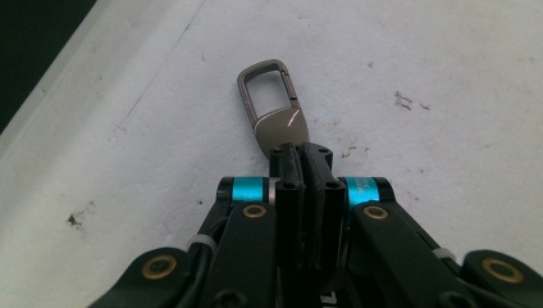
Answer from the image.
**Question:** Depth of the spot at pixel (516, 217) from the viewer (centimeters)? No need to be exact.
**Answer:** Roughly 11 centimeters from the viewpoint.

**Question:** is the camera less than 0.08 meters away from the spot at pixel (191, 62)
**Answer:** no

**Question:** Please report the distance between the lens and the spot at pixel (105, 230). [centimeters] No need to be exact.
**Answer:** Close to 11 centimeters.

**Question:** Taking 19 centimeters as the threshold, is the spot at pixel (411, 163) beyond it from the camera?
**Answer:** no

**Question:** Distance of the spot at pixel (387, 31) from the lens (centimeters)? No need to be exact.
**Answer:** That's 12 centimeters.

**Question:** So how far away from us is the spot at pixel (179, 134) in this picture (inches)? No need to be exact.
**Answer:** Depth: 5 inches.

